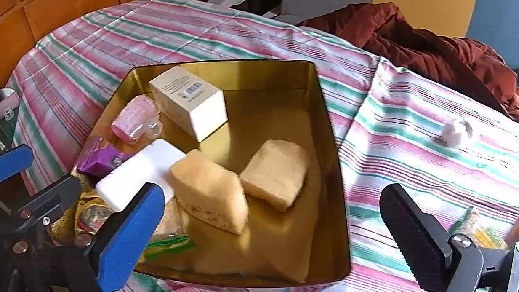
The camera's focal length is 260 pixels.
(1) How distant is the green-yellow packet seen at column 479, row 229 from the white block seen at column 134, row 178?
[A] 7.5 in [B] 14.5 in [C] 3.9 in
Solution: B
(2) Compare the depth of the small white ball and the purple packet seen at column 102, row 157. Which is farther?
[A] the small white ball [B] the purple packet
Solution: A
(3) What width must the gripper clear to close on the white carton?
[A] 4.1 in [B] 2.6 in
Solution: B
